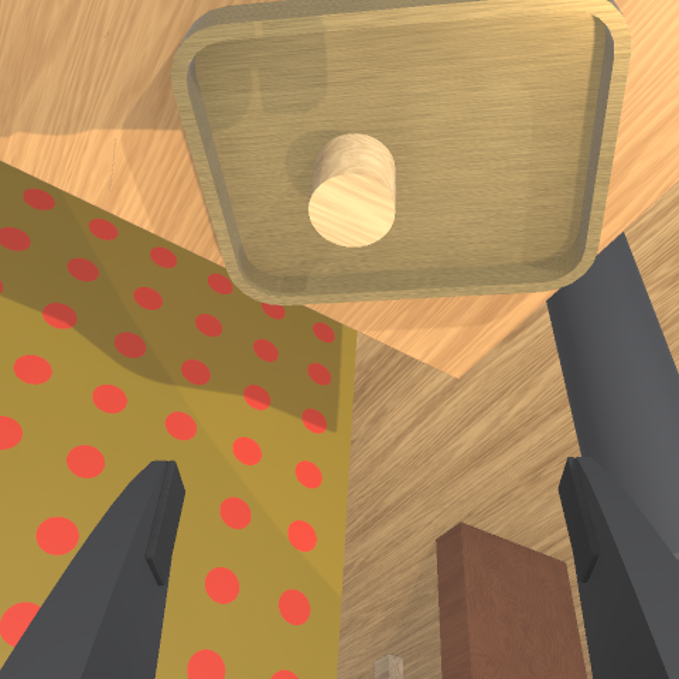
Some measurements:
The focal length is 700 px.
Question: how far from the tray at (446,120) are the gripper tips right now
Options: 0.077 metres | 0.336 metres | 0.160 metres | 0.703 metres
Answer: 0.160 metres

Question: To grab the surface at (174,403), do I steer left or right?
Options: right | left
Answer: left

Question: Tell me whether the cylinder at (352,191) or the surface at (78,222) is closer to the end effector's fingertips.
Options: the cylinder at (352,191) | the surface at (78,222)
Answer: the cylinder at (352,191)

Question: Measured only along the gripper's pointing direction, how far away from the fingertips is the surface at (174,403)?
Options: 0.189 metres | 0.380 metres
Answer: 0.189 metres

